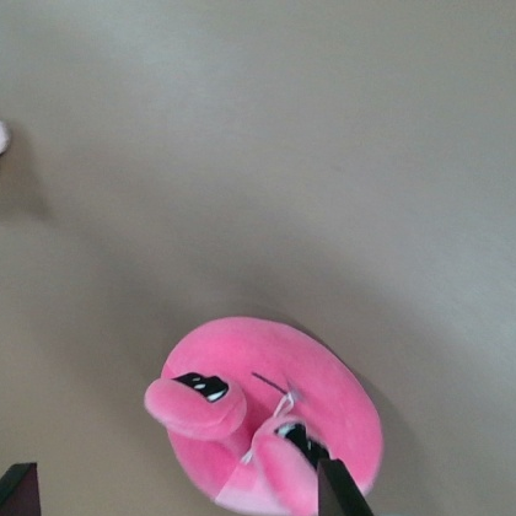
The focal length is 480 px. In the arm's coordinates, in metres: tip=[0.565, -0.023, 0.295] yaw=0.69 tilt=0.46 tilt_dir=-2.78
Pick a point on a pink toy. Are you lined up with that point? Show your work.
Pink toy: pixel (254, 402)
Going straight down, the gripper lands at: (302, 390)
Gap right in the image ~ -0.025 m
Gap up in the image ~ -0.005 m
Image right, in the arm's axes = (cos(yaw), sin(yaw)) = (cos(0.69), sin(0.69)) = (0.771, 0.637)
Image up, in the arm's axes = (-sin(yaw), cos(yaw)) = (-0.637, 0.771)
Move = gap right * image right + gap up * image up = -0.025 * (0.771, 0.637) + (-0.005) * (-0.637, 0.771) = (-0.016, -0.020) m
Goal = tip + move = (0.565, -0.023) + (-0.016, -0.020) = (0.549, -0.043) m
Length of the move = sqrt((-0.016)**2 + (-0.020)**2) = 0.026 m
Lined up (within 0.02 m)? 0.026 >= 0.02, so no
